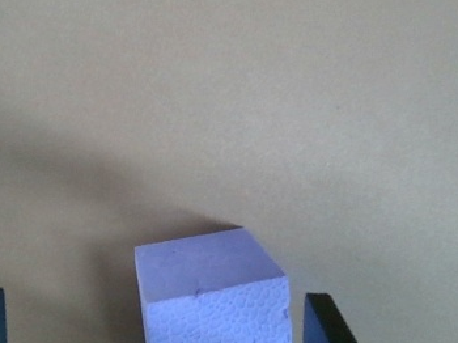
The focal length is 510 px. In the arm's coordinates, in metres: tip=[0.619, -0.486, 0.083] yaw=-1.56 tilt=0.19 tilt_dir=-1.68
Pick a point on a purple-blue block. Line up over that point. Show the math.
Purple-blue block: at (213, 291)
Going straight down, the gripper lands at: (133, 233)
Gap right in the image ≈ 0.027 m
Gap up in the image ≈ -0.008 m
Image right, in the arm's axes = (cos(yaw), sin(yaw)) = (cos(-1.56), sin(-1.56)) = (0.011, -1.000)
Image up, in the arm's axes = (-sin(yaw), cos(yaw)) = (1.000, 0.011)
Move = gap right * image right + gap up * image up = 0.027 * (0.011, -1.000) + (-0.008) * (1.000, 0.011) = (-0.008, -0.027) m
Goal = tip + move = (0.619, -0.486) + (-0.008, -0.027) = (0.611, -0.513) m
Distance to move = sqrt((-0.008)^2 + (-0.027)^2) = 0.028 m
Lined up to begin with (within 0.02 m)? 0.028 >= 0.02, so no
